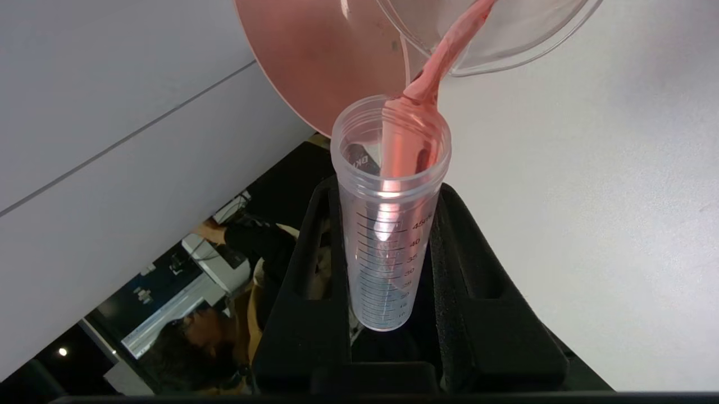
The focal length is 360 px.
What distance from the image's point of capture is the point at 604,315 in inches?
12.54

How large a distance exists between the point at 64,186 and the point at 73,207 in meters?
0.041

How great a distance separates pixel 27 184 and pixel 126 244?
0.229m

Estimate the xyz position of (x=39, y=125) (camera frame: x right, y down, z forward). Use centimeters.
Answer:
(-24.8, -5.8, 28.1)

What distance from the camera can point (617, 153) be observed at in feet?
0.722

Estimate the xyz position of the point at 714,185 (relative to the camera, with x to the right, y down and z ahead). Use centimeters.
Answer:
(19.4, -0.8, 19.5)

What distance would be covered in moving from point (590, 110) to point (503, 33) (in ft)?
0.228

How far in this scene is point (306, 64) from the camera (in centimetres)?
28.8

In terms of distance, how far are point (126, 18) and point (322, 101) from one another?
0.160 metres

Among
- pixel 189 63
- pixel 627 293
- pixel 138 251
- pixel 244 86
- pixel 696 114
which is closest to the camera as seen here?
pixel 696 114

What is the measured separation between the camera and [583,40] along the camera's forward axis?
0.637ft

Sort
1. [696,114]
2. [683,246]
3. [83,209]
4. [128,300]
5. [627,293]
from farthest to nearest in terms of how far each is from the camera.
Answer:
[128,300]
[83,209]
[627,293]
[683,246]
[696,114]

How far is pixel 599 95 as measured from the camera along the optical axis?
20.6 cm

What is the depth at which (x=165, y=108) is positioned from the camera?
0.378 meters

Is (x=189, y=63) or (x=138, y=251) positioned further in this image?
(x=138, y=251)

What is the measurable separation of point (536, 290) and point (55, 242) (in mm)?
520

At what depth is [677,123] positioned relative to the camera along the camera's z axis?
0.618 feet

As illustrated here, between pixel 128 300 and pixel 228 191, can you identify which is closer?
pixel 228 191

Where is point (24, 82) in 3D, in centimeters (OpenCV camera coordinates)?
(-23.0, -8.1, 24.9)

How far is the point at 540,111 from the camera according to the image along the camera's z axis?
0.237 metres

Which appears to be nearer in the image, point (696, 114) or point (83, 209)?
point (696, 114)

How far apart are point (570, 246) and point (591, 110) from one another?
0.127 metres

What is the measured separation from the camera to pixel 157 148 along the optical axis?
0.420m
